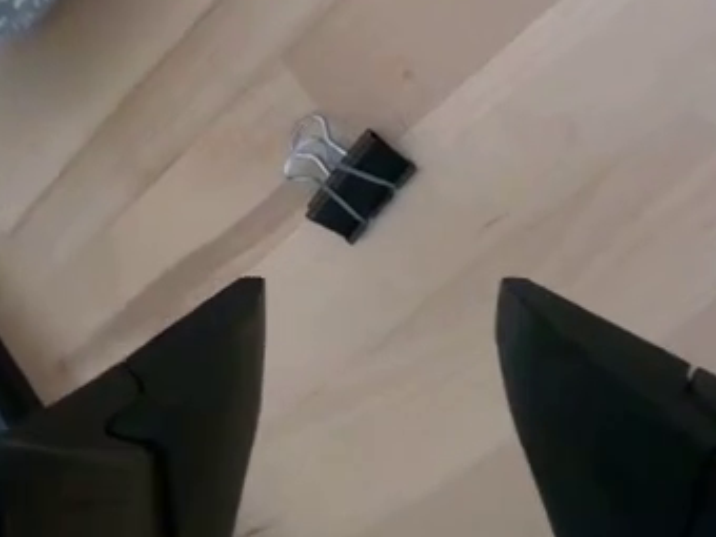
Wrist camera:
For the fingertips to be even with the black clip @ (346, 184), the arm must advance 10.4 cm.
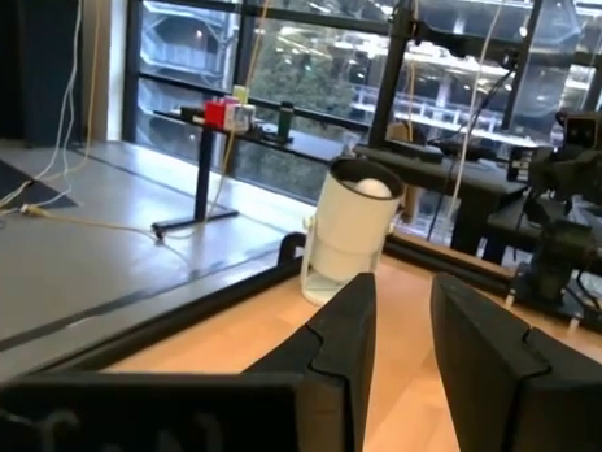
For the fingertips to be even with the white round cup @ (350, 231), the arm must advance 40.2 cm.
